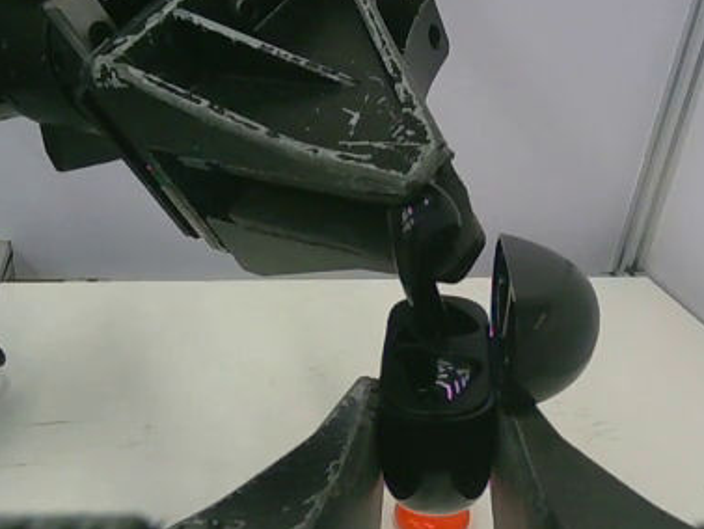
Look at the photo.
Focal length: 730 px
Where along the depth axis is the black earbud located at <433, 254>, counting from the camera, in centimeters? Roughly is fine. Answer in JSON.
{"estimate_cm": 13}
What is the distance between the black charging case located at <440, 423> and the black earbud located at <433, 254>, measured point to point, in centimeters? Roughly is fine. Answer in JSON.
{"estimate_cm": 3}
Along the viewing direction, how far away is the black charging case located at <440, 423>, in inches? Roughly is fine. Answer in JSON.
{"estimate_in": 5}
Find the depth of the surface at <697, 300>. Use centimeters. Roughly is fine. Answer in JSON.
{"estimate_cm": 81}
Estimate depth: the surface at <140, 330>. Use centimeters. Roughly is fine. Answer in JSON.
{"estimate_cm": 64}
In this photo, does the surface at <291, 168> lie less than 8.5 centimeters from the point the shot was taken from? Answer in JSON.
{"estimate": false}
